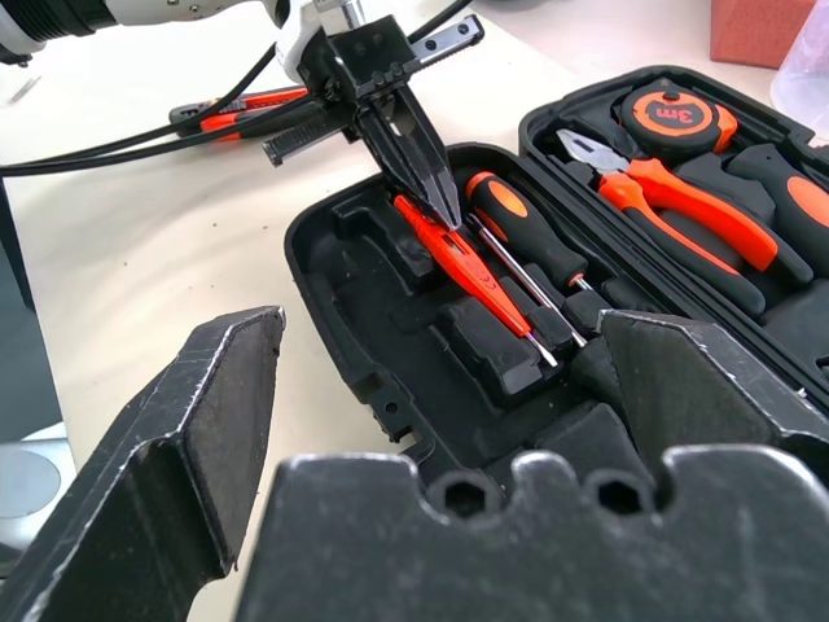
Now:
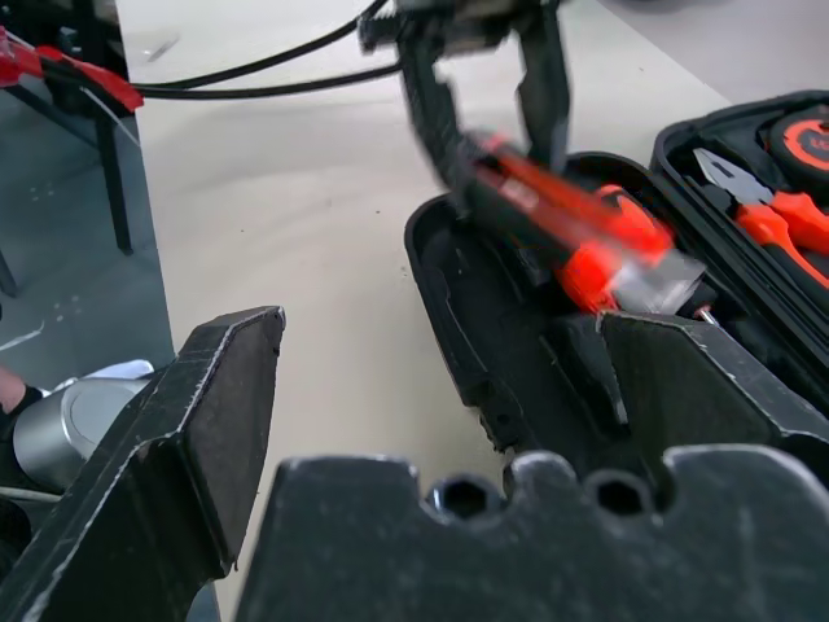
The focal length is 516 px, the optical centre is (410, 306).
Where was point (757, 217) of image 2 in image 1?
[614, 184]
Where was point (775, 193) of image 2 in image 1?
[630, 162]
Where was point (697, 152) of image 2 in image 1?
[560, 132]
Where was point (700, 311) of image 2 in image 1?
[574, 279]
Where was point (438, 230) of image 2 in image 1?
[323, 236]
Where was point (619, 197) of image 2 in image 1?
[491, 183]
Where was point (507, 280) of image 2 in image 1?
[393, 275]
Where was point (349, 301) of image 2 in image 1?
hidden
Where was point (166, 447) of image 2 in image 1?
on the gripper
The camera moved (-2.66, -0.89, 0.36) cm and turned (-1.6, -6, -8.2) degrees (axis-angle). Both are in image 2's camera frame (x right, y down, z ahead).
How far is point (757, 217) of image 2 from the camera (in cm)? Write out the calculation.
Match in image 1: (614, 184)
Lens distortion: small
With the camera's turn undone = (614, 184) rotated by (1.6, 6, 8.2) degrees = (699, 198)
Parallax in x = 699 - 757 = -58 px
Pixels from centre = 699 - 410 = 289 px
Depth = (focal length × move right - pixels from centre × move ahead) / parallax = (516 × (-2.66) - 289 × 0.36) / (-58) = (-1372.56 - 104.04) / (-58) = -1476.6 / (-58) = 25.5 cm
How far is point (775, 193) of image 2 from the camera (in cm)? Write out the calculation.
Match in image 1: (630, 162)
Lens distortion: small
With the camera's turn undone = (630, 162) rotated by (1.6, 6, 8.2) degrees = (720, 177)
Parallax in x = 720 - 775 = -55 px
Pixels from centre = 720 - 410 = 310 px
Depth = (focal length × move right - pixels from centre × move ahead) / parallax = (516 × (-2.66) - 310 × 0.36) / (-55) = (-1372.56 - 111.6) / (-55) = -1484.16 / (-55) = 27.0 cm
